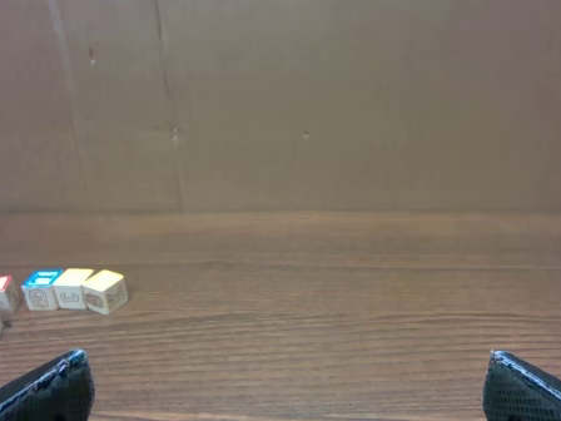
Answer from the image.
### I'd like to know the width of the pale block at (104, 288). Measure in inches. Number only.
1.7

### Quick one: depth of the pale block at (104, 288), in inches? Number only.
15.6

